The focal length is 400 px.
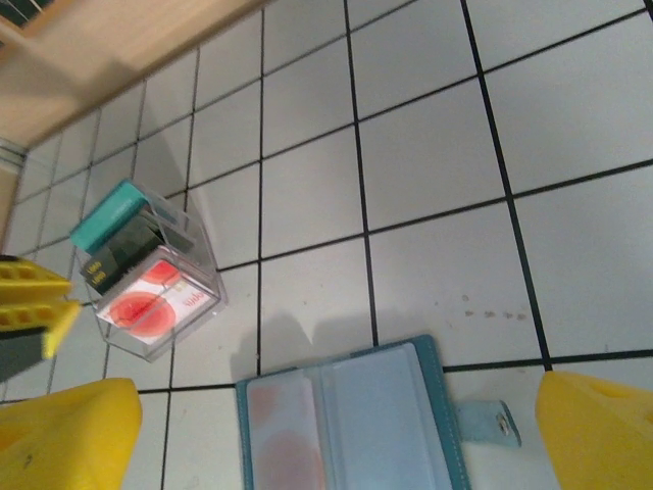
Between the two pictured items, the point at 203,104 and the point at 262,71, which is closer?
the point at 262,71

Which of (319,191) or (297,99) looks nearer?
(319,191)

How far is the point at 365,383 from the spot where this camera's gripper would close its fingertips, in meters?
0.176

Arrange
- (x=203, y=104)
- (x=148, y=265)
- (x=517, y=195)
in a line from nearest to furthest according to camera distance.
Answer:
(x=517, y=195)
(x=148, y=265)
(x=203, y=104)

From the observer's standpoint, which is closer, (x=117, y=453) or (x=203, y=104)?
(x=117, y=453)

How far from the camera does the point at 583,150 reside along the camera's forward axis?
9.42 inches

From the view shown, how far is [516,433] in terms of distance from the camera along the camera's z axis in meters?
0.216

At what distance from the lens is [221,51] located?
1.525 ft

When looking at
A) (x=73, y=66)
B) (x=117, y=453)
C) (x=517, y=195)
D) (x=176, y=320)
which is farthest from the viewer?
(x=73, y=66)

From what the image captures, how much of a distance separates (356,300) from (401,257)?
0.144 feet

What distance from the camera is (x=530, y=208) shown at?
245 mm

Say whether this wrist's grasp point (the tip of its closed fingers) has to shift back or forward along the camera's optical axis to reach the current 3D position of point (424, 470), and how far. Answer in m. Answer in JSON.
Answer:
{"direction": "forward", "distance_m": 0.135}

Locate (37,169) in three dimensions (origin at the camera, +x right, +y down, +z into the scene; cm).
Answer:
(-46.0, -12.6, 63.6)

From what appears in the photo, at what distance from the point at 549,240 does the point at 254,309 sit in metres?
0.220

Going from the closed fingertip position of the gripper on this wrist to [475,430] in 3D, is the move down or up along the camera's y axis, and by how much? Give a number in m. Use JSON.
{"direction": "down", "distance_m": 0.067}

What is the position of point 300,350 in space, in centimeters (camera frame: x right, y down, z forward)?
(-1.9, 7.5, 29.9)

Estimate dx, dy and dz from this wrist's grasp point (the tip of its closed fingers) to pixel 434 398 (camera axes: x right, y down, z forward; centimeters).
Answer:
(6.2, 5.4, 14.4)

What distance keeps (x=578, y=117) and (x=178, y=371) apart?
0.361m

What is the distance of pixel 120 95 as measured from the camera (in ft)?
1.843

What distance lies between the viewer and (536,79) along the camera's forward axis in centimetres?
26.6

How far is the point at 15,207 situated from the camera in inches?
25.13

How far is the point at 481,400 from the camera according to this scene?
0.229 meters

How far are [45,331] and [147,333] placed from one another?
106 mm

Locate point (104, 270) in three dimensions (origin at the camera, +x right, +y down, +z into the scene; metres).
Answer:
(-0.197, 0.018, 0.356)

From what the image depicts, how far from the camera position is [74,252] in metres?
0.505

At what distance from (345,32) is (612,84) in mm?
226

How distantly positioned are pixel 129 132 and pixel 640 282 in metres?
0.551
